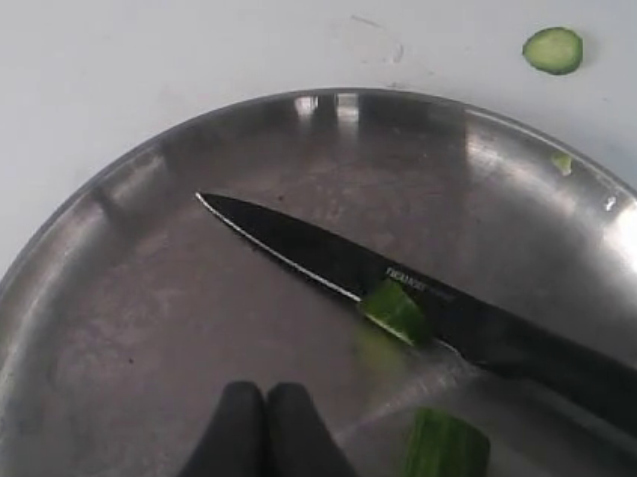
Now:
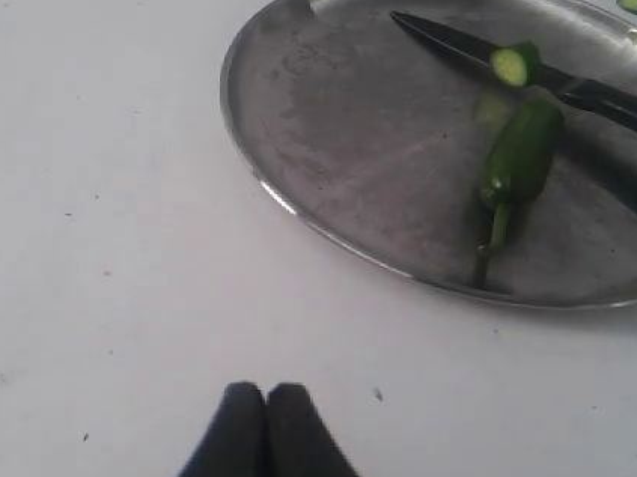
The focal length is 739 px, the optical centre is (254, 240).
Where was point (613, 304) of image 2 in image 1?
out of view
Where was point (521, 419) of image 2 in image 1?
out of view
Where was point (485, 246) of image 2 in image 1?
out of view
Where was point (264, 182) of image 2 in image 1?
out of view
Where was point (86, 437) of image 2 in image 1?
out of view
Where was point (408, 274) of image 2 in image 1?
out of view
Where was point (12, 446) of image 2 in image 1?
out of view
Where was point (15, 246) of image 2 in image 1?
out of view
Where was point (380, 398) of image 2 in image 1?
out of view
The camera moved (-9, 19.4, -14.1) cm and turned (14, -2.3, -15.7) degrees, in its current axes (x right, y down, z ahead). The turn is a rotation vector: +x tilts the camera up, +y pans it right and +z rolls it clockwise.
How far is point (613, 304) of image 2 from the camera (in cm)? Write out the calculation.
Same point in image 1: out of view, so can't triangulate
Estimated depth ≈ 26.4 cm
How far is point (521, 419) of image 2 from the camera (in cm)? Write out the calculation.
Same point in image 1: out of view, so can't triangulate
Estimated depth ≈ 23.8 cm
